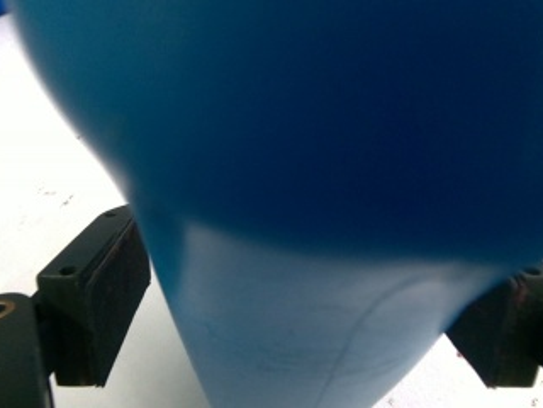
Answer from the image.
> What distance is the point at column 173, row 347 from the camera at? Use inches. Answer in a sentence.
The depth of the point at column 173, row 347 is 6.3 in.
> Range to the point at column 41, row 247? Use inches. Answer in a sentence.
The distance from the camera to the point at column 41, row 247 is 7.2 in.
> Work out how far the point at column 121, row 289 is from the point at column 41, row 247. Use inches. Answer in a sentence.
The distance separating the point at column 121, row 289 and the point at column 41, row 247 is roughly 5.1 in.
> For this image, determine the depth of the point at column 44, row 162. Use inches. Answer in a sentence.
From the viewpoint of this photo, the point at column 44, row 162 is 8.5 in away.
